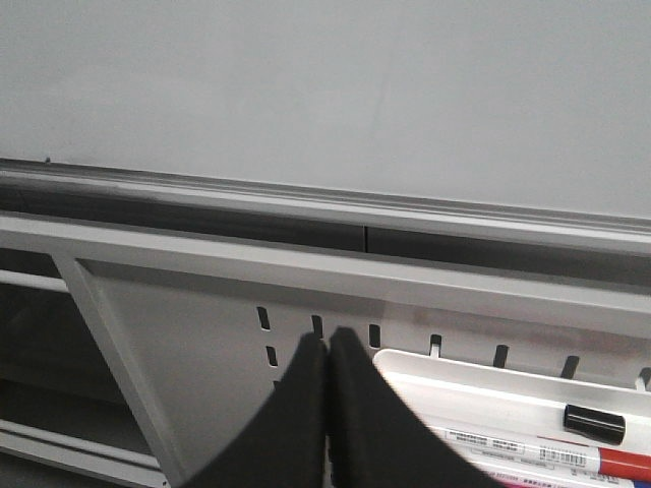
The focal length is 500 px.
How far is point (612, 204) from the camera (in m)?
0.23
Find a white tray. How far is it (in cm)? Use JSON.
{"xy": [509, 408], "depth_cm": 32.0}
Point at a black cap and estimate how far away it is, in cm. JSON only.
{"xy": [595, 423], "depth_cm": 30.1}
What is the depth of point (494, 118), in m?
0.21
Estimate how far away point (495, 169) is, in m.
0.23
